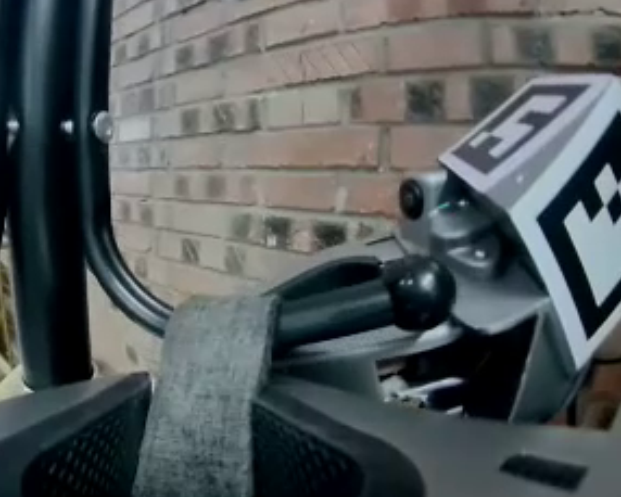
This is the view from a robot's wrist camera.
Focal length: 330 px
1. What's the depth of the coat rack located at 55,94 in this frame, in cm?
Estimated at 8.3 centimeters.
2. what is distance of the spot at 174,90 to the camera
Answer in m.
About 0.517 meters from the camera.
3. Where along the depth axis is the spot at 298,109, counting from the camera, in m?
That's 0.447 meters.
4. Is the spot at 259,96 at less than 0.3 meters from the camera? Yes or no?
no
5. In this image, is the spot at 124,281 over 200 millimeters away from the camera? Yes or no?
no
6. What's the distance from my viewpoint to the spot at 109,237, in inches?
Somewhere near 4.0 inches.
